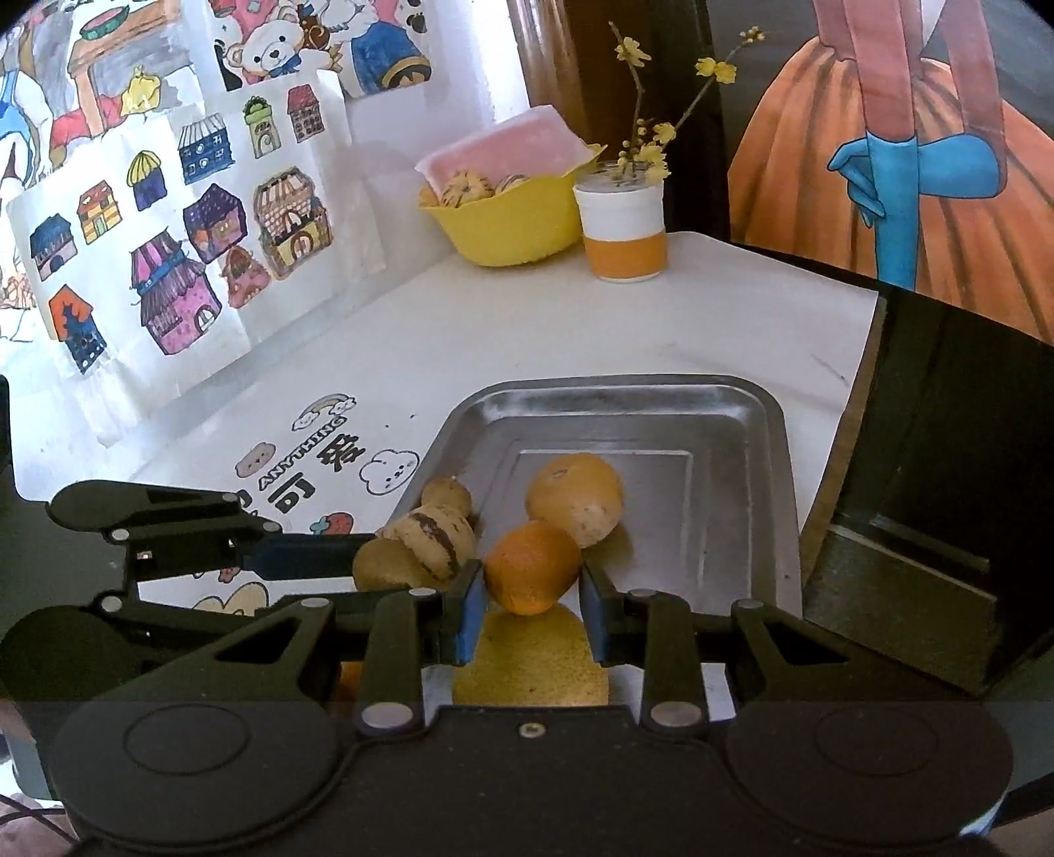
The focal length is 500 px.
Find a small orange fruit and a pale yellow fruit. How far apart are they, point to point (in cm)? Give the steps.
Small orange fruit: pixel (535, 560), depth ≈ 14.0 cm
Pale yellow fruit: pixel (528, 658), depth ≈ 15.0 cm
Gap across the image ≈ 3.5 cm
Depth gap = 15.0 − 14.0 = 1.0 cm
Distance = √(gap across the image² + depth gap²) = √(3.5² + 1.0²) = 3.6 cm
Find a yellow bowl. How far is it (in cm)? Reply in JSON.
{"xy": [532, 221], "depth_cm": 44.7}
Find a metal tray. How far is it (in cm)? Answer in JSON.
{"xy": [697, 447], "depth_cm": 26.9}
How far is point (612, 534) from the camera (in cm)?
24.0
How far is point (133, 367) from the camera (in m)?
0.341
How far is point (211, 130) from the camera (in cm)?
30.9
